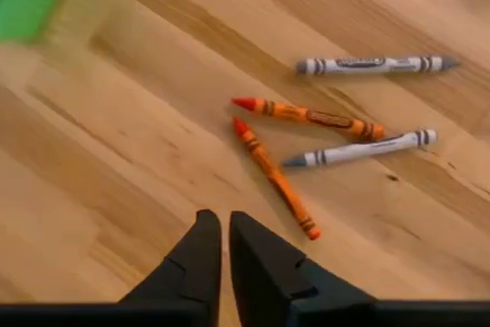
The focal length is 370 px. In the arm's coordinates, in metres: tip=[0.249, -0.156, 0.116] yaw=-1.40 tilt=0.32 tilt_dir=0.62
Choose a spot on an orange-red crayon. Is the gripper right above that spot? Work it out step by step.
Orange-red crayon: pixel (247, 136)
Where the gripper would land: (238, 177)
Error right in the picture ≈ 0.006 m
Error up in the picture ≈ 0.026 m
Picture right, in the arm's axes = (cos(yaw), sin(yaw)) = (cos(-1.40), sin(-1.40)) = (0.170, -0.985)
Picture up, in the arm's axes = (-sin(yaw), cos(yaw)) = (0.985, 0.170)
Move = error right × picture right + error up × picture up = 0.006 × (0.170, -0.985) + 0.026 × (0.985, 0.170) = (0.027, -0.001) m
Goal = tip + move = (0.249, -0.156) + (0.027, -0.001) = (0.276, -0.157) m
Distance to move = √(0.027² + (-0.001)²) = 0.027 m
Lined up (within 0.02 m)? 0.027 ≥ 0.02, so no
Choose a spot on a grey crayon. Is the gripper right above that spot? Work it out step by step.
Grey crayon: pixel (417, 63)
Where the gripper would land: (238, 177)
Error right in the picture ≈ 0.106 m
Error up in the picture ≈ 0.071 m
Picture right, in the arm's axes = (cos(yaw), sin(yaw)) = (cos(-1.40), sin(-1.40)) = (0.170, -0.985)
Picture up, in the arm's axes = (-sin(yaw), cos(yaw)) = (0.985, 0.170)
Move = error right × picture right + error up × picture up = 0.106 × (0.170, -0.985) + 0.071 × (0.985, 0.170) = (0.088, -0.092) m
Goal = tip + move = (0.249, -0.156) + (0.088, -0.092) = (0.337, -0.248) m
Distance to move = √(0.088² + (-0.092)²) = 0.127 m
Lined up (within 0.02 m)? 0.127 ≥ 0.02, so no
